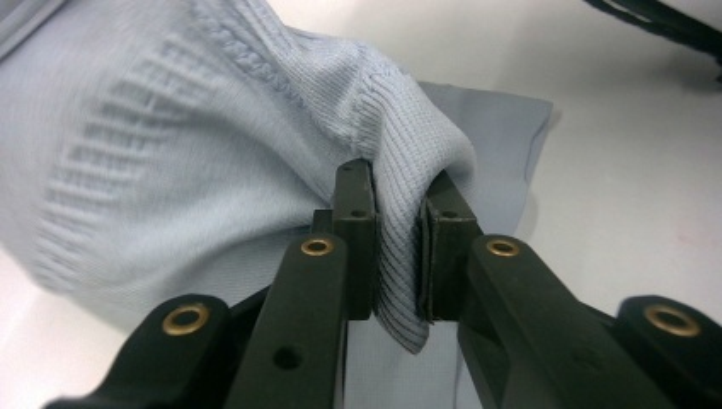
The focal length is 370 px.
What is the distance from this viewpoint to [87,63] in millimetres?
118

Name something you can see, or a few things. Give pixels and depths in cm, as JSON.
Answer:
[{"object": "fabric", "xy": [256, 145], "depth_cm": 12.6}]

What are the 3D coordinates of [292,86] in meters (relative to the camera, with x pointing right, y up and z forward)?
(-0.022, 0.038, 0.118)

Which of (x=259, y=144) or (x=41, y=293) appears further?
(x=41, y=293)

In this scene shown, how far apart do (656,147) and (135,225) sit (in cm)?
23.1

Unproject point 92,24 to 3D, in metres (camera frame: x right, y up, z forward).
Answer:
(-0.090, 0.060, 0.122)

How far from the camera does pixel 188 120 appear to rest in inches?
4.80

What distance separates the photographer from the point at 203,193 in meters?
0.132

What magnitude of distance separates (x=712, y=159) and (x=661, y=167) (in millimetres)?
21

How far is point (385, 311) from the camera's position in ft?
0.302

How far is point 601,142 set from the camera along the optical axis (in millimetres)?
184

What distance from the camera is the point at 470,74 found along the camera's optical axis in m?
0.225

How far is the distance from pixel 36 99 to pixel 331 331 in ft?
0.438

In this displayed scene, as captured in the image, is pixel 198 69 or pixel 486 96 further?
pixel 486 96

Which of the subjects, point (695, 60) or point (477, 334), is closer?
point (477, 334)

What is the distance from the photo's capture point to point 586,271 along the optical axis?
157 millimetres

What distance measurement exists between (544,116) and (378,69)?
0.432ft

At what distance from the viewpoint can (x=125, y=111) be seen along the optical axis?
11.8 centimetres
